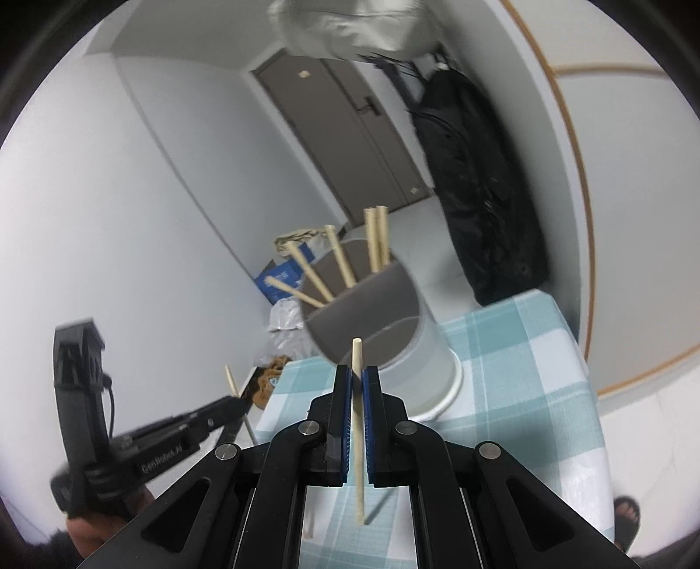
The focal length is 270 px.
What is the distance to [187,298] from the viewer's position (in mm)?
1067

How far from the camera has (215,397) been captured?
1.05 meters

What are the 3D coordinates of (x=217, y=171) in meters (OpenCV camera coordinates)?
(-0.884, -0.832, 1.380)

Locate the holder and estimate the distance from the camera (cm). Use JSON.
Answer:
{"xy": [394, 333], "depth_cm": 23.8}

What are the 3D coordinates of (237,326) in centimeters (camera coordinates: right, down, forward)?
(-61.5, 11.3, 127.7)

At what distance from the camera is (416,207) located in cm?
224.8

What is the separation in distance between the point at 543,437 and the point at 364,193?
254.7 centimetres

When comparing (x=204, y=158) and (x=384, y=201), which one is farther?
(x=384, y=201)

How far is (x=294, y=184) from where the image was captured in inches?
82.80

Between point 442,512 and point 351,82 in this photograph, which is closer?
point 442,512

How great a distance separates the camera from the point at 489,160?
312 millimetres

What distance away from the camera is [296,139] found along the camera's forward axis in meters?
2.17

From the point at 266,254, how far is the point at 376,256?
1503 millimetres

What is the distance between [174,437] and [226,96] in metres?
2.49

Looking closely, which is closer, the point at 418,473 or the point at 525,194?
the point at 418,473

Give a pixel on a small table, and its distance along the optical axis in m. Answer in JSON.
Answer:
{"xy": [525, 394], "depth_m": 0.214}

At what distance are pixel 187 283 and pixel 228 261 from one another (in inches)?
11.71

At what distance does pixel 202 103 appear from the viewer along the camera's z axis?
130.9 cm

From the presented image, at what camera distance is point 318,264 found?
0.911 ft
